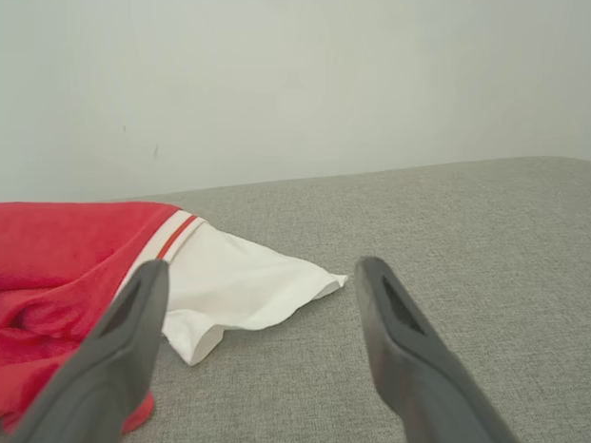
Q: Find which of the surface at (442, 405) and the surface at (232, 205) lies farther from the camera.
A: the surface at (232, 205)
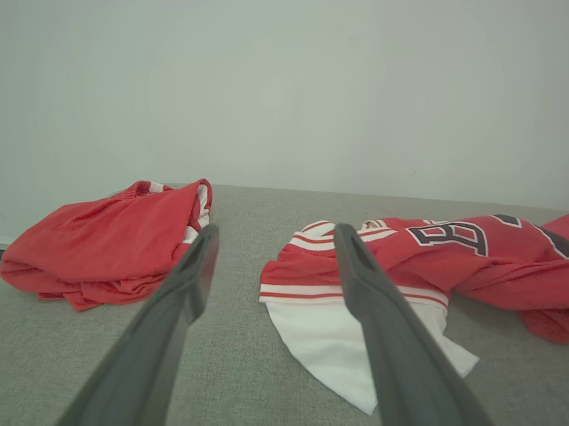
Q: Find which of the surface at (456, 303) and the surface at (373, 127) lies farther from the camera.
A: the surface at (373, 127)
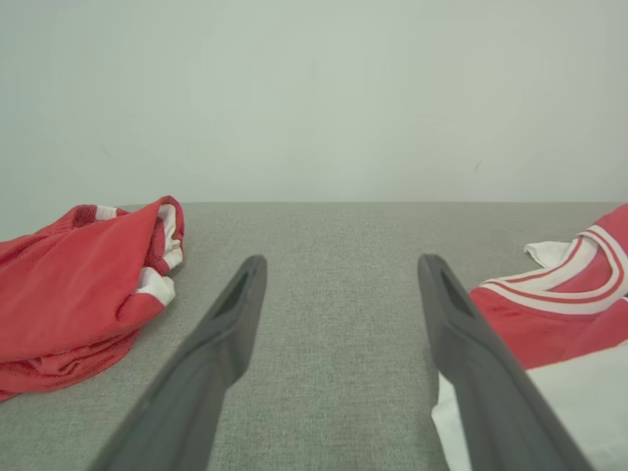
Q: Find which of the surface at (353, 236) and the surface at (153, 99) lies farther from the camera.
A: the surface at (153, 99)
